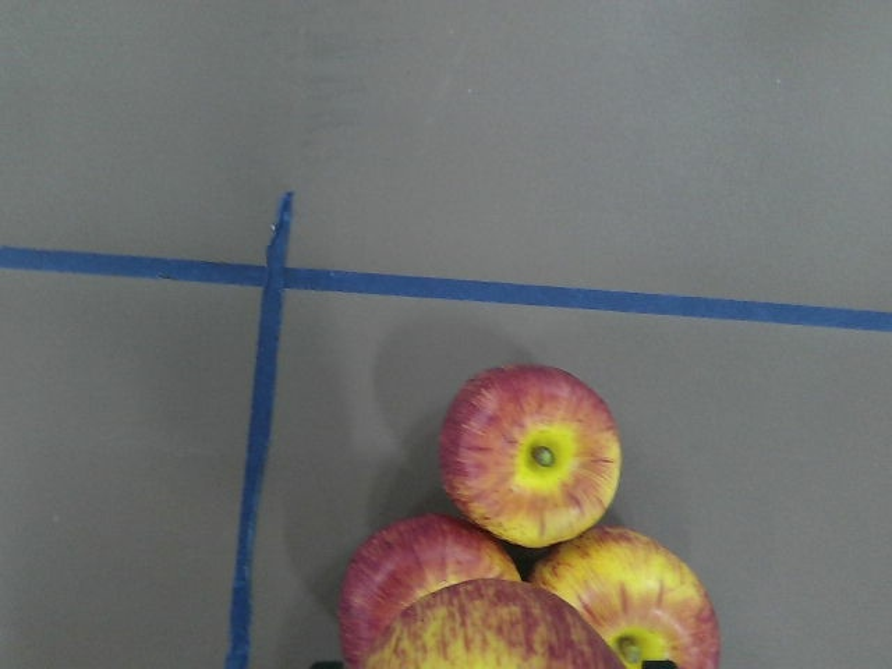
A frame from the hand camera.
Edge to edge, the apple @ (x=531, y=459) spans 0.068 m.
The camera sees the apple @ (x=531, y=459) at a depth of 0.242 m.
